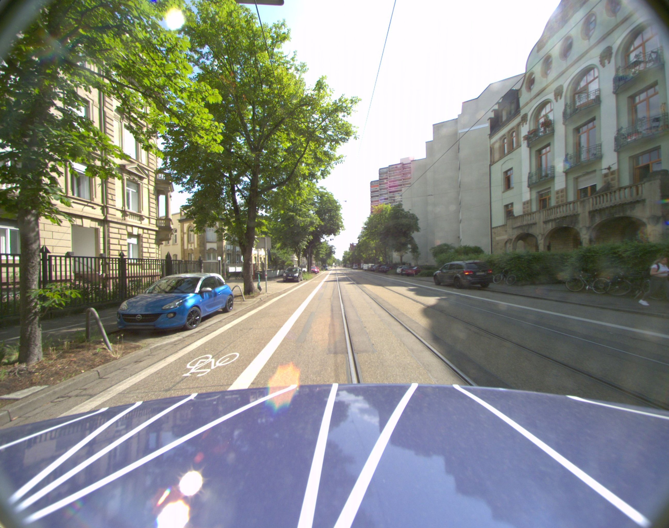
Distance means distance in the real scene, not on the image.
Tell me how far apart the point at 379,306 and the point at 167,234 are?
1910 cm

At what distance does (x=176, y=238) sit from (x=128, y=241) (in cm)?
1729

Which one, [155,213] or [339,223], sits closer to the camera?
[155,213]

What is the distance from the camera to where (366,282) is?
21474 millimetres

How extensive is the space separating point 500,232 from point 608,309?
761 inches

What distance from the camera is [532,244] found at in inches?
792

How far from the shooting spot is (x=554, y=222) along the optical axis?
16277 mm

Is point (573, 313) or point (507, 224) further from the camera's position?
point (507, 224)

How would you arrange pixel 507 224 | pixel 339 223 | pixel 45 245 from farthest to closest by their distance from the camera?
pixel 339 223
pixel 507 224
pixel 45 245

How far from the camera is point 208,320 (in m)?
7.90

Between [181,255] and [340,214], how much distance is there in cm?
2364

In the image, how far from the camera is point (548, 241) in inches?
674

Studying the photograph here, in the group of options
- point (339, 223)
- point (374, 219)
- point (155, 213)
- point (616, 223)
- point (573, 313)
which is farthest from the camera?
point (374, 219)

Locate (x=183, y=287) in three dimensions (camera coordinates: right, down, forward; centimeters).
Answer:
(-513, 71, 793)

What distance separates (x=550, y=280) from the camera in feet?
47.3

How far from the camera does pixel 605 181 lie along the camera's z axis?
575 inches

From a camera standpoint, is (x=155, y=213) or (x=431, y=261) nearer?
(x=155, y=213)

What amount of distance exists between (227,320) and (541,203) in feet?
82.3

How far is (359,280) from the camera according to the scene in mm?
25019

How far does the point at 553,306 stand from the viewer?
886 cm

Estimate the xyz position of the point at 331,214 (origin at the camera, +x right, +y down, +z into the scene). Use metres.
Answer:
(-0.70, -8.78, 39.57)

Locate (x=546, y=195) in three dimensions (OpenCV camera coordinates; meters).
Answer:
(18.51, -6.31, 20.69)

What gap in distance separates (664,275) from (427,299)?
699 centimetres
